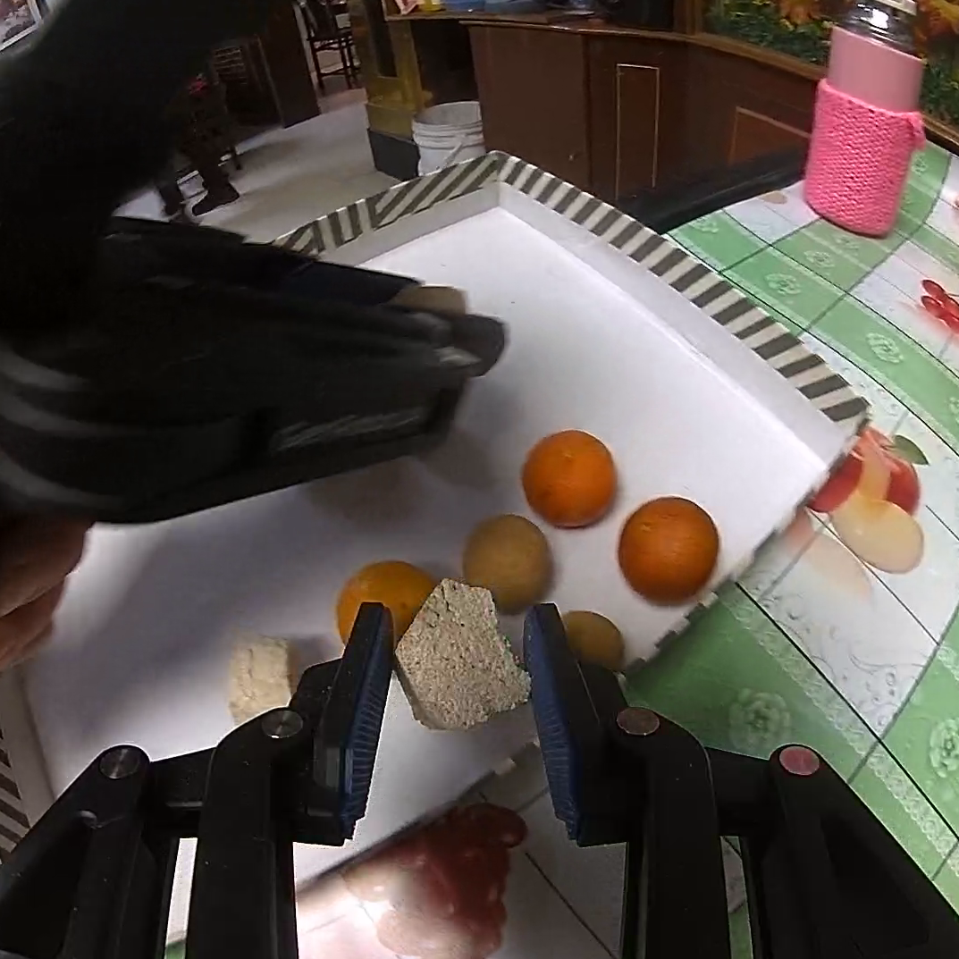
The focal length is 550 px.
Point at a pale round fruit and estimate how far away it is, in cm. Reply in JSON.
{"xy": [507, 550], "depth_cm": 15.5}
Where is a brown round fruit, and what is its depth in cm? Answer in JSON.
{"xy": [670, 538], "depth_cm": 14.5}
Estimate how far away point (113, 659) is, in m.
0.17
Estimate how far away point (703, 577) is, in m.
0.14
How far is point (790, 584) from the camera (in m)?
0.16
